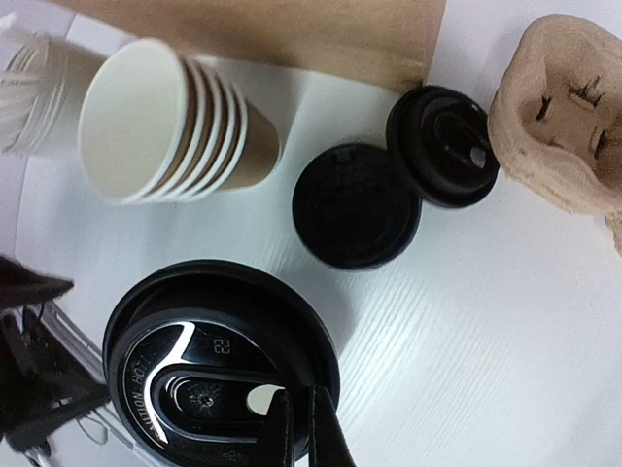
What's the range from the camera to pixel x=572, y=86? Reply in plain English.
Relative to the camera, pixel x=572, y=86 sits at a depth of 15.3 cm.

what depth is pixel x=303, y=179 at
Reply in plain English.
Pixel x=303, y=179 has a depth from the camera of 22.8 cm.

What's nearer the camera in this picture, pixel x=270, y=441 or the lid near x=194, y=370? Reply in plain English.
Comparing pixel x=270, y=441 with the lid near x=194, y=370, the nearer to the camera is pixel x=270, y=441.

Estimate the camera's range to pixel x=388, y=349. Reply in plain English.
From where the picture was taken, pixel x=388, y=349 is about 25.8 cm away.

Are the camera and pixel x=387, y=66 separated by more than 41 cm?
no

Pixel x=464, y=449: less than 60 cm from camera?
yes

